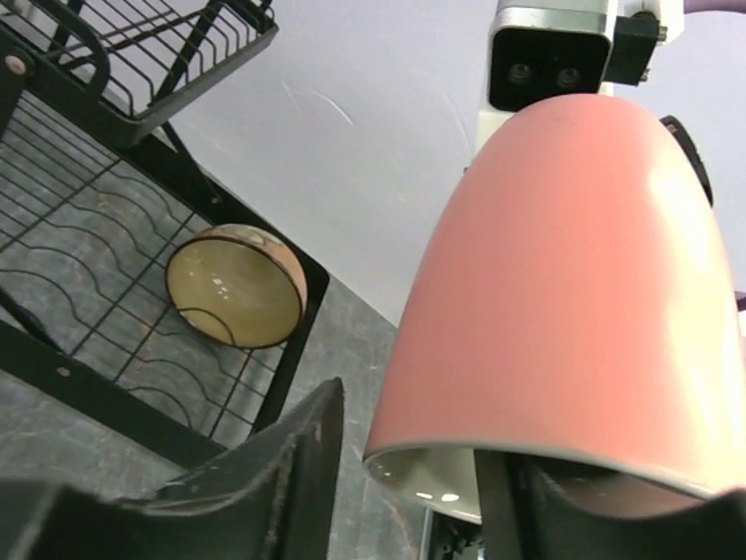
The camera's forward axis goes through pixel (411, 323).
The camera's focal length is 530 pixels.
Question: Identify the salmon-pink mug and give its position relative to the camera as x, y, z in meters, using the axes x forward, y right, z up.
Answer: 0.094, 0.028, -0.002

